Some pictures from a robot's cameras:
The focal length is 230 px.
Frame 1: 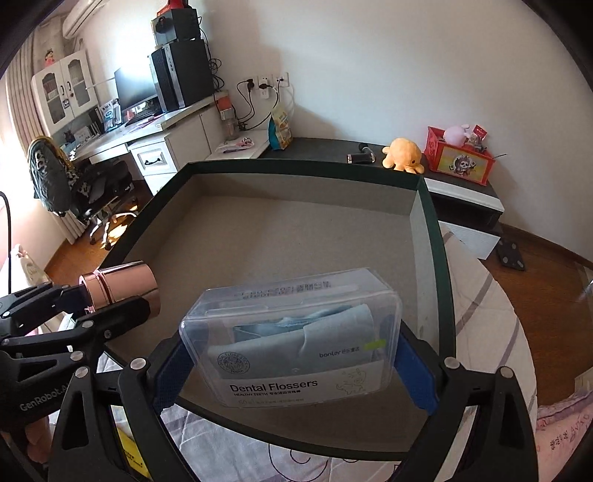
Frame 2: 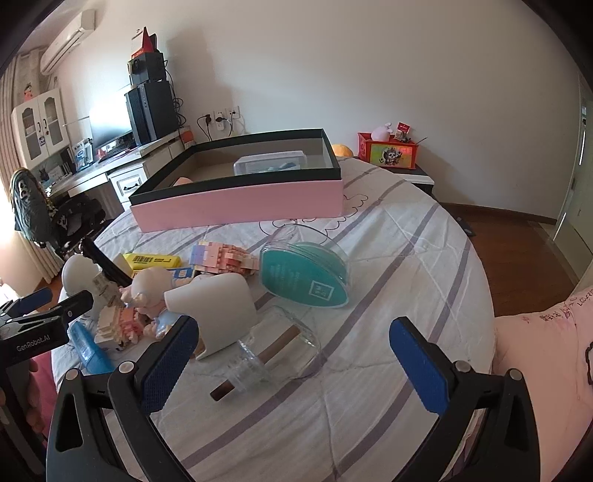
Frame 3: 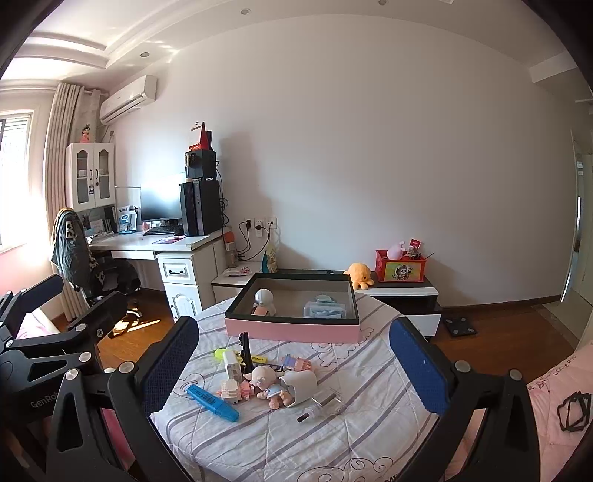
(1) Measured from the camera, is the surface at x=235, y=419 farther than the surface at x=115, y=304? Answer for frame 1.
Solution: yep
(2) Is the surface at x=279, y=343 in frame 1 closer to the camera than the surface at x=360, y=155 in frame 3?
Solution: yep
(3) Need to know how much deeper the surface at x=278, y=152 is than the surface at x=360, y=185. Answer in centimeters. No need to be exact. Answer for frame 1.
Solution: 83
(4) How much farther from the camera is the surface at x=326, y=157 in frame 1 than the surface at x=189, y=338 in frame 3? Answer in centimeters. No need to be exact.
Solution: 88
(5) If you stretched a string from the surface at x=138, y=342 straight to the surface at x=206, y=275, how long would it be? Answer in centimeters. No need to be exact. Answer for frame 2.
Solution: 9
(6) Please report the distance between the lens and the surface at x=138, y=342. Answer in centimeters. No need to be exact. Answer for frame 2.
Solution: 15
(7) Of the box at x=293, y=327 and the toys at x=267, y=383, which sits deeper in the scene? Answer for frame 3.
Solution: box
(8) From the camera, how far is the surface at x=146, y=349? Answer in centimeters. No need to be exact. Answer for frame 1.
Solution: 16
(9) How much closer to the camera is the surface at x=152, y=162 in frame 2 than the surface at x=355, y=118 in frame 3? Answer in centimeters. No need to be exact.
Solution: 41
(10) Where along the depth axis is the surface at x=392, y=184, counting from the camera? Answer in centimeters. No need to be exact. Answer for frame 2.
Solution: 31
